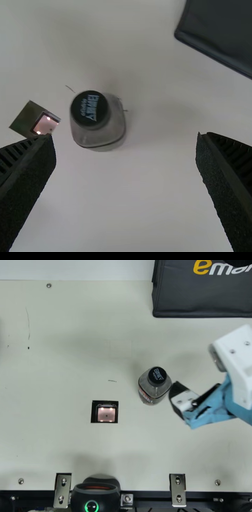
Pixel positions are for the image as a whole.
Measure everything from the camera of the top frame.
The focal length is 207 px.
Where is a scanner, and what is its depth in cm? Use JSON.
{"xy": [36, 121], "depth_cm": 36.3}
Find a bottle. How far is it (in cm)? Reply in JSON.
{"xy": [98, 121], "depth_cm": 20.3}
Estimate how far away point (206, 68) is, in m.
0.401
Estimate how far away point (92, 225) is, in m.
0.332
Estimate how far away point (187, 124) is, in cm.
37.6
